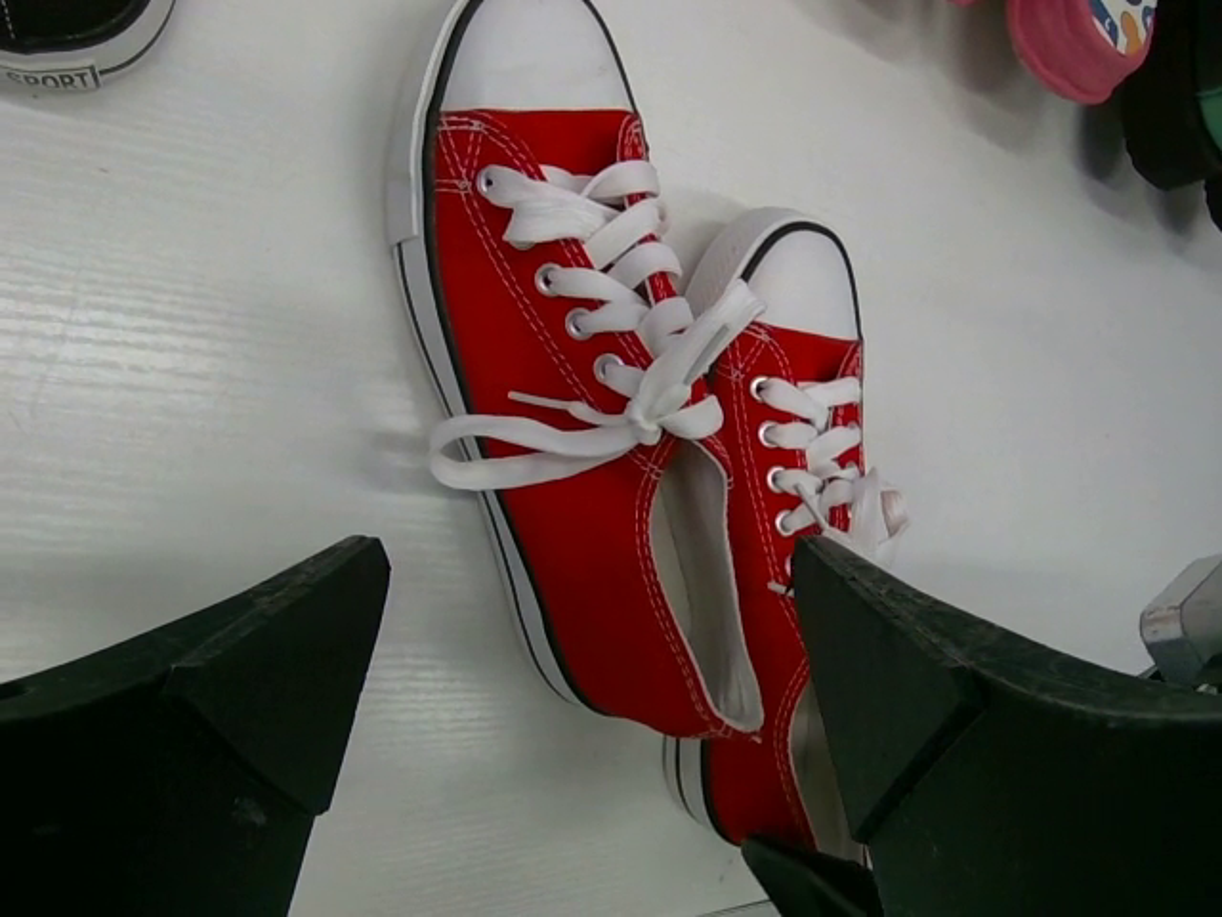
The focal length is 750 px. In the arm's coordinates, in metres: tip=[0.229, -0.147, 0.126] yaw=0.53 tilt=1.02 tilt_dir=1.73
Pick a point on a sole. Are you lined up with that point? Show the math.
Sole: pixel (83, 67)
Spot straight below the gripper: (423, 528)
Offset right in the picture ≈ -0.094 m
Offset up in the picture ≈ 0.121 m
Picture right, in the arm's axes = (cos(yaw), sin(yaw)) = (cos(0.53), sin(0.53)) = (0.863, 0.506)
Picture up, in the arm's axes = (-sin(yaw), cos(yaw)) = (-0.506, 0.863)
Move = offset right × picture right + offset up × picture up = -0.094 × (0.863, 0.506) + 0.121 × (-0.506, 0.863) = (-0.142, 0.057) m
Goal = tip + move = (0.229, -0.147) + (-0.142, 0.057) = (0.087, -0.090) m
Length of the move = √((-0.142)² + 0.057²) = 0.153 m
Lined up (within 0.02 m)? 0.153 ≥ 0.02, so no
